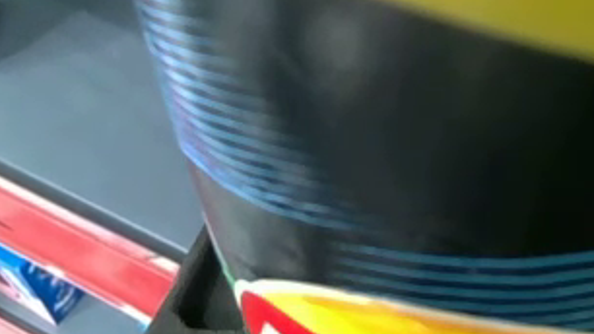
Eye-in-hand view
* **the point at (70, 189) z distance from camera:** 14.6 in
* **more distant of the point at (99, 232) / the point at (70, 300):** the point at (70, 300)
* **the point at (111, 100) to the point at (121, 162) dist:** 1.9 in
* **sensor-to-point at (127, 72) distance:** 16.6 in
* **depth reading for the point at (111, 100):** 16.1 in
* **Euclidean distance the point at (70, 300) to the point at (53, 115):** 14.8 in
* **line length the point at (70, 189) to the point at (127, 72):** 3.5 in
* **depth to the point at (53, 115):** 15.8 in
